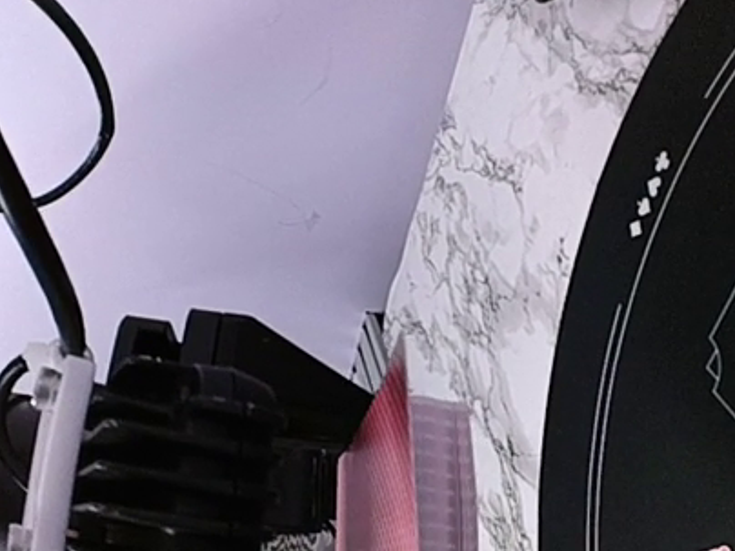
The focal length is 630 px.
Input: Which one's nearer, the point at (588, 491) or the point at (508, 64)? Return JSON.
Output: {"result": "point at (588, 491)"}
Input: Range to the point at (412, 511)? Give it in inches. Return JSON.
Output: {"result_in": 4.8}
Input: Tell me how far into the scene the point at (661, 99) sits, measured from the camera. Give it in inches. Return JSON.
Output: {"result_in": 9.8}
